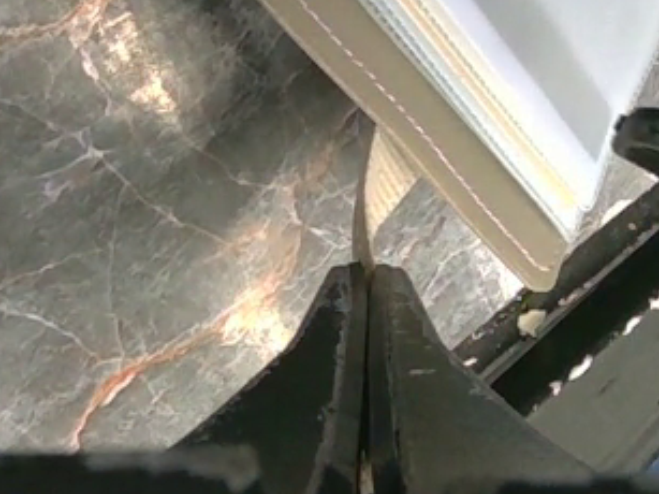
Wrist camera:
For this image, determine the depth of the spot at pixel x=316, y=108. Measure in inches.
6.9 inches
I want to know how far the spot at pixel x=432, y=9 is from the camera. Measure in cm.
15.2 centimeters
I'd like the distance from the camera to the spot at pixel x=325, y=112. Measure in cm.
17.7 centimeters
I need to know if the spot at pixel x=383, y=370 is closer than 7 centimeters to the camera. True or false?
False
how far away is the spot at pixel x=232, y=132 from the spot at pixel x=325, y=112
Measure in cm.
1.9 centimeters
